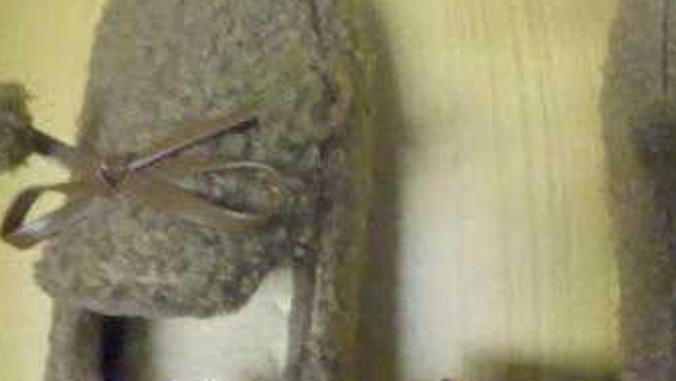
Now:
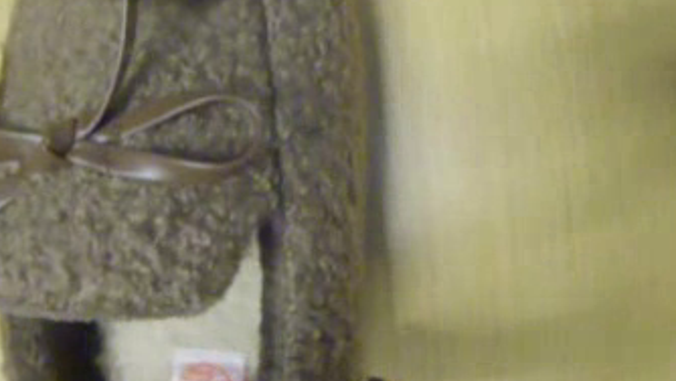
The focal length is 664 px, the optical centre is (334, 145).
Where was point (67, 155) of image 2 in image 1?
moved
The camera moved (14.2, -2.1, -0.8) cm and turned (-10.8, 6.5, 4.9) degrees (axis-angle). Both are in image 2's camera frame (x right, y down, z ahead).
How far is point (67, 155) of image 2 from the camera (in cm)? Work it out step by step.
In image 1: it moved, so can't triangulate
Estimated depth ~ 13.2 cm
